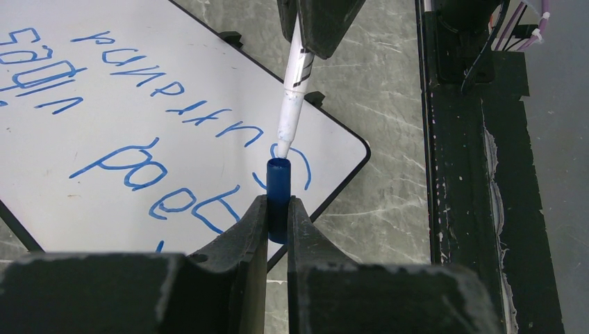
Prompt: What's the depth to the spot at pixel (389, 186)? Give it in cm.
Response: 36.6 centimetres

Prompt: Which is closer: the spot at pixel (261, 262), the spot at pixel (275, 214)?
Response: The spot at pixel (261, 262)

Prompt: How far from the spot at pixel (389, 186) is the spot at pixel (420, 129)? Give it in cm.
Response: 8.7 centimetres

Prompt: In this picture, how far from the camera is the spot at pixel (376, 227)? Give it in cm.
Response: 35.4 centimetres

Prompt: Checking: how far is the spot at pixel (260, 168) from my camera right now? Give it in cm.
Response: 28.4 centimetres

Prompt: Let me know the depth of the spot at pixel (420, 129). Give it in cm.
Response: 38.3 centimetres

